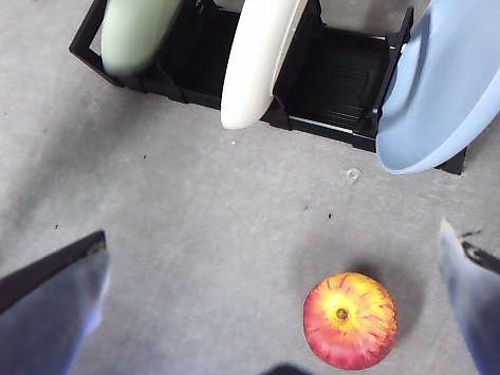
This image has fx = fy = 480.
Question: How much is the width of the apple at pixel (351, 320), in mm?
Answer: Around 68 mm

Question: Order the apple at pixel (351, 320) and the rack at pixel (323, 80) by distance to the camera: which is closest?
Answer: The apple

